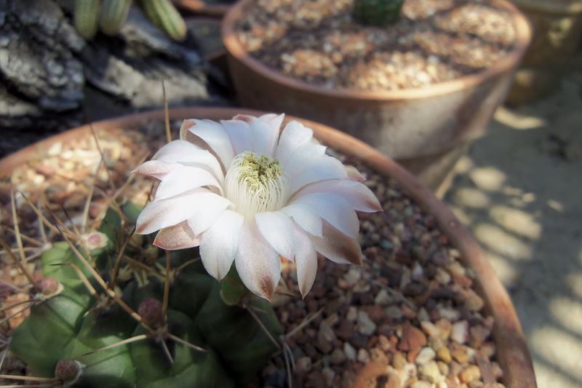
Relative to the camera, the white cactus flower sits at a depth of 17 centimeters.
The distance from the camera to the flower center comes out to 17 centimeters.
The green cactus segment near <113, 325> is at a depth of 19 centimeters.
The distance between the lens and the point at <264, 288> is 16 centimeters.
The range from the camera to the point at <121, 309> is 19 centimeters.
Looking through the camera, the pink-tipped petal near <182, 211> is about 16 centimeters away.
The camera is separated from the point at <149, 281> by 20 centimeters.
